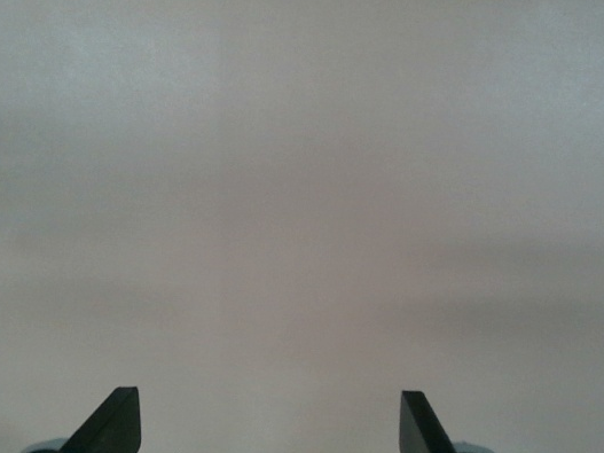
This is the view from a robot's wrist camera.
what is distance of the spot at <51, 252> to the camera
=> Depth: 58.2 centimetres.
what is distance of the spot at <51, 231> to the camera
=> Depth: 57.6 centimetres.
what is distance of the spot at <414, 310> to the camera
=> Depth: 57.1 centimetres.
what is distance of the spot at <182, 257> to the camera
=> Depth: 57.4 centimetres.
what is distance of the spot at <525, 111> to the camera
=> Depth: 51.5 centimetres.
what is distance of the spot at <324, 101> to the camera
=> Depth: 52.6 centimetres.
